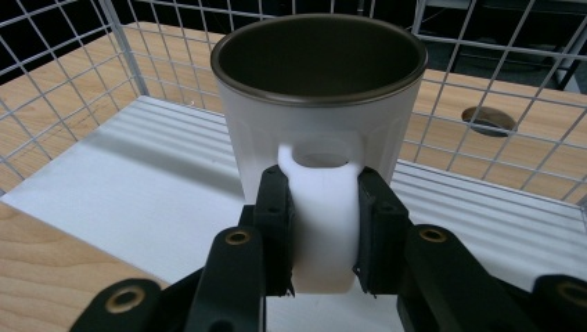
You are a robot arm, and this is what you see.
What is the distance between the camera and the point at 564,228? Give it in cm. 19.2
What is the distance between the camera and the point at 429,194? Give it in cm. 21.4
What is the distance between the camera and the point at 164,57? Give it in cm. 41.6
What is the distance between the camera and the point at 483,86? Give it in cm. 33.8
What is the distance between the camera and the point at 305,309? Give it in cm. 16.3
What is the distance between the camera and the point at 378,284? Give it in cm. 7.7
